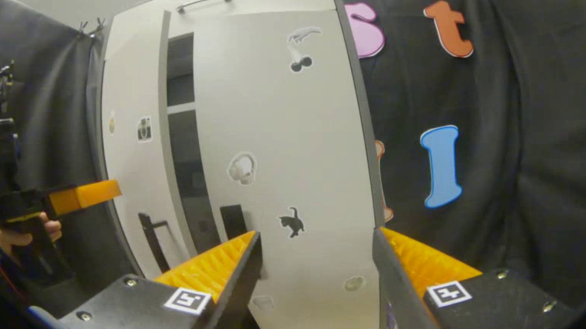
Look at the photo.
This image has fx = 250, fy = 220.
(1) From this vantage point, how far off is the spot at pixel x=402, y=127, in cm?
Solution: Around 75.0 cm.
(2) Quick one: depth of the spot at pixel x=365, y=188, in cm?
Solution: The depth is 40.1 cm.
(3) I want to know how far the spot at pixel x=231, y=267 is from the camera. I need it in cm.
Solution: 11.3 cm or so.
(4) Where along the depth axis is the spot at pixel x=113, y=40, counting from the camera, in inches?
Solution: The camera is 15.8 in from the spot at pixel x=113, y=40.
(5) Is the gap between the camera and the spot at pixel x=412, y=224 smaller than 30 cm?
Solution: No.
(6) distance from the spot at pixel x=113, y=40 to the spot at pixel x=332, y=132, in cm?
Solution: Approximately 56.4 cm.
